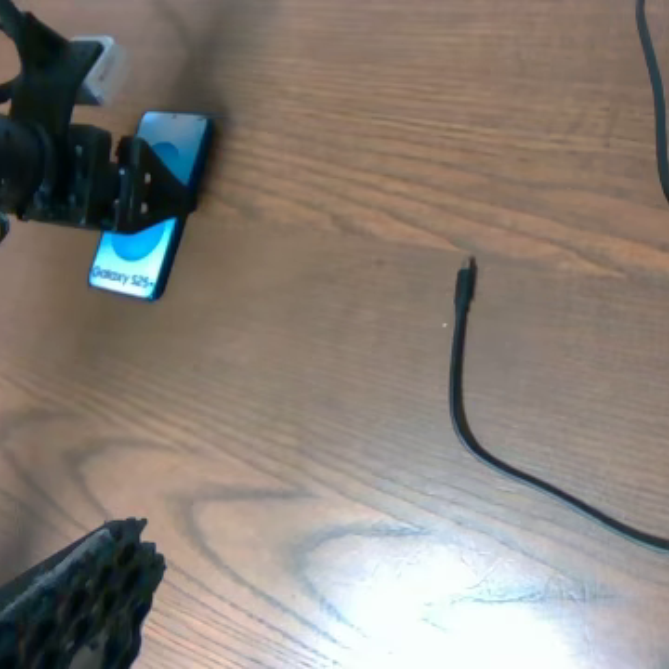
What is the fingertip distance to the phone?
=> 447 mm
